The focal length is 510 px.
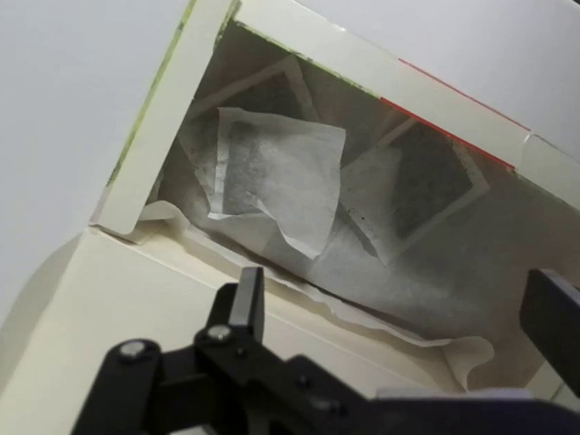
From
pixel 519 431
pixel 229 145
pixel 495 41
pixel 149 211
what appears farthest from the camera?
pixel 495 41

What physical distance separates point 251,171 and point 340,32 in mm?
91

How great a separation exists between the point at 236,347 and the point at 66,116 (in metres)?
0.290

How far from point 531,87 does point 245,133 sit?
205 mm

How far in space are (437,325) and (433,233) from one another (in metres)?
0.057

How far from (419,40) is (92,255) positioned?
24.4 centimetres

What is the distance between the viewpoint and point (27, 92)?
0.344 metres

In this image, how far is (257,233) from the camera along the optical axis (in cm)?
29.4

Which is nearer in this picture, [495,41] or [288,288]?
[288,288]

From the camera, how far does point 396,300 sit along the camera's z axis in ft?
0.998

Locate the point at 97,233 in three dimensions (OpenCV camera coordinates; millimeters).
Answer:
(-88, 7, 236)

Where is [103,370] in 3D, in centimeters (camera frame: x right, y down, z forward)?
(-3.8, 3.1, 10.3)

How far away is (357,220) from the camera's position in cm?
29.2

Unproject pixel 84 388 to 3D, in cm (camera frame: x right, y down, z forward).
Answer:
(-9.5, 7.9, 23.5)

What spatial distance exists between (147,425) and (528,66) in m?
0.342

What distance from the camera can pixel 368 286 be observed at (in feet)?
0.988

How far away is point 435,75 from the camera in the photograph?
0.342 metres

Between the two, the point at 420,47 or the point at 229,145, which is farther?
the point at 420,47

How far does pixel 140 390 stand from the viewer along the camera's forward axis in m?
0.096

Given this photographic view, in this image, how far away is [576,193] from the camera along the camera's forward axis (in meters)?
0.227

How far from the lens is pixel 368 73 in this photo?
0.215 metres

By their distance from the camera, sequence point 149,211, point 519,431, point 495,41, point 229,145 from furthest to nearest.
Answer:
point 495,41 > point 229,145 > point 149,211 > point 519,431
